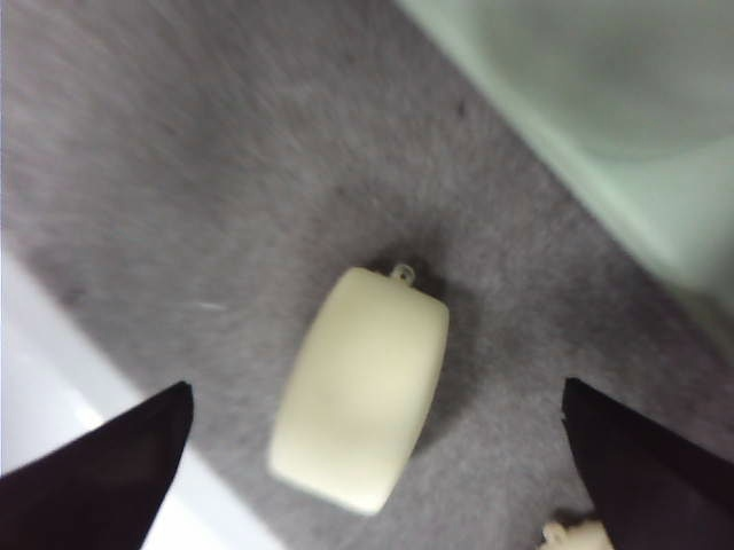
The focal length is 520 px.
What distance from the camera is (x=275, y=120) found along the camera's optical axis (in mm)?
152

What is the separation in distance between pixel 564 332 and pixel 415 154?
67 mm

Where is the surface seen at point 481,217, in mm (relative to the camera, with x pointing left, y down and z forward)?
(-30, -16, 147)

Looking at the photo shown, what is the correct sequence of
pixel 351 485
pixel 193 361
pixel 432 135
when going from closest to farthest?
pixel 351 485
pixel 432 135
pixel 193 361

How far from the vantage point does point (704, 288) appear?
0.459ft

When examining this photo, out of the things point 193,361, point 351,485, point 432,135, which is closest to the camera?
point 351,485

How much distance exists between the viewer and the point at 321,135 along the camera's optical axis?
0.493 feet

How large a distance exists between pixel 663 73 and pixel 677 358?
0.254 ft

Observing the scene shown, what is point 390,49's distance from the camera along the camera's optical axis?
14.4 centimetres

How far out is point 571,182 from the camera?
0.463 ft

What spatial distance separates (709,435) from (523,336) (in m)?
0.058

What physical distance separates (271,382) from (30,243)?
92 millimetres

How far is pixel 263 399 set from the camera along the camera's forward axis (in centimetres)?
16.7

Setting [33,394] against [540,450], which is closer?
[540,450]

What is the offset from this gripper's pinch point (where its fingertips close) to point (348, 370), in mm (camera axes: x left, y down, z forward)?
(8, -6, 4)

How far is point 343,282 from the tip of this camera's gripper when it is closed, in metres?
0.032

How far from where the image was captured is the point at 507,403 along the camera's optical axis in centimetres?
15.4

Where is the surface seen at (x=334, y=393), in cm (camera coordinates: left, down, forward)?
(1.0, 2.9, 12.5)

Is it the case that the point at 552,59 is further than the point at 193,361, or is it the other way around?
the point at 193,361

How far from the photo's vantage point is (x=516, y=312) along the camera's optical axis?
150 mm

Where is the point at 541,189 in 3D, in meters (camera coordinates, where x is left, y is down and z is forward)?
(-0.046, -0.023, 0.143)

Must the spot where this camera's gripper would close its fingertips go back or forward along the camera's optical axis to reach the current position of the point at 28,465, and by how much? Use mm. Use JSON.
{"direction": "back", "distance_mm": 38}

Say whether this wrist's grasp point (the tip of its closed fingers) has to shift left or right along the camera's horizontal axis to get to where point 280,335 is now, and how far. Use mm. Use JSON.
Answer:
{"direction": "left", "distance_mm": 31}

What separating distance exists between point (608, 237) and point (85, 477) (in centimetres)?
13.2

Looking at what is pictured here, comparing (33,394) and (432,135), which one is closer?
(432,135)

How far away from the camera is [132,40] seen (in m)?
0.155

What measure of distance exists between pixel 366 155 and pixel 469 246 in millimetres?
40
